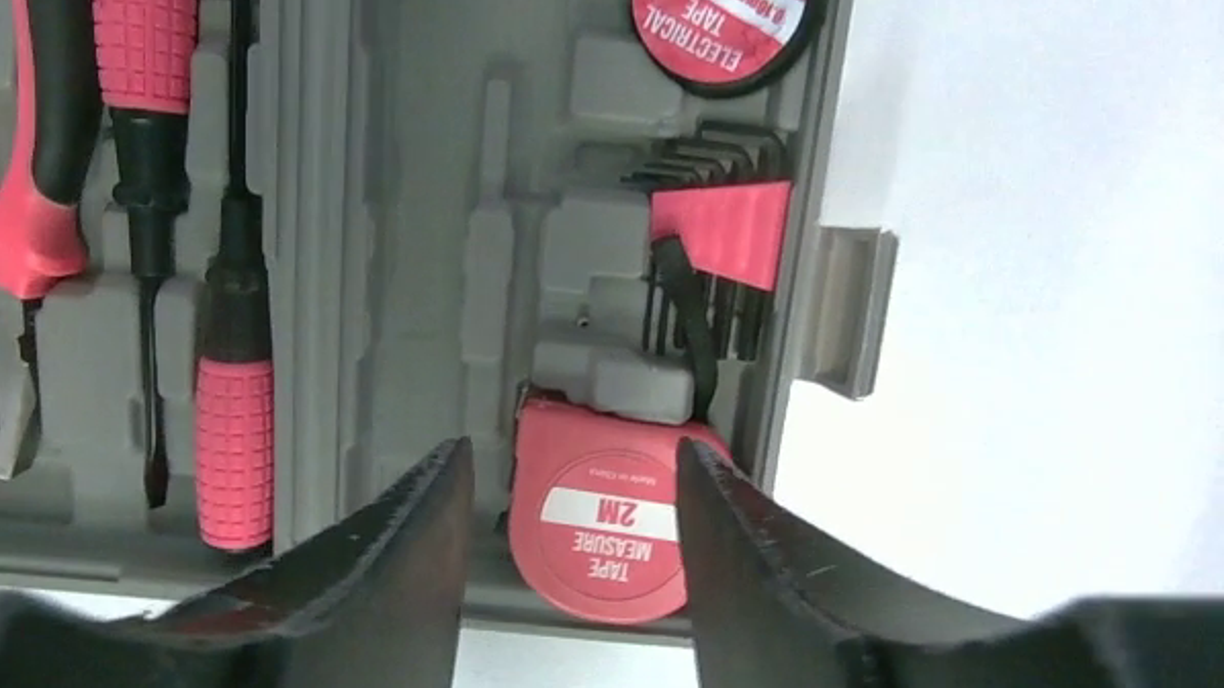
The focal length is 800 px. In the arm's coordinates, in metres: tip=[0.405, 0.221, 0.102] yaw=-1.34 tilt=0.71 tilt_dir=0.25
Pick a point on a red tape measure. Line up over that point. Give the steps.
Red tape measure: pixel (606, 535)
Going straight down, the gripper lands at: (570, 387)
Gap right in the image ≈ 0.010 m
Gap up in the image ≈ -0.039 m
Image right, in the arm's axes = (cos(yaw), sin(yaw)) = (cos(-1.34), sin(-1.34)) = (0.229, -0.973)
Image up, in the arm's axes = (-sin(yaw), cos(yaw)) = (0.973, 0.229)
Move = gap right × image right + gap up × image up = 0.010 × (0.229, -0.973) + (-0.039) × (0.973, 0.229) = (-0.036, -0.019) m
Target = tip + move = (0.405, 0.221) + (-0.036, -0.019) = (0.369, 0.202) m
Length of the move = √((-0.036)² + (-0.019)²) = 0.041 m
Lined up already (within 0.02 m)? 0.041 ≥ 0.02, so no
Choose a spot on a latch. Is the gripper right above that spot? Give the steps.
Latch: pixel (846, 312)
Going straight down, the gripper lands at: (570, 387)
Gap right in the image ≈ 0.069 m
Gap up in the image ≈ 0.022 m
Image right, in the arm's axes = (cos(yaw), sin(yaw)) = (cos(-1.34), sin(-1.34)) = (0.229, -0.973)
Image up, in the arm's axes = (-sin(yaw), cos(yaw)) = (0.973, 0.229)
Move = gap right × image right + gap up × image up = 0.069 × (0.229, -0.973) + 0.022 × (0.973, 0.229) = (0.037, -0.062) m
Target = tip + move = (0.405, 0.221) + (0.037, -0.062) = (0.442, 0.159) m
Length of the move = √(0.037² + (-0.062)²) = 0.072 m
Lined up (within 0.02 m)? 0.072 ≥ 0.02, so no
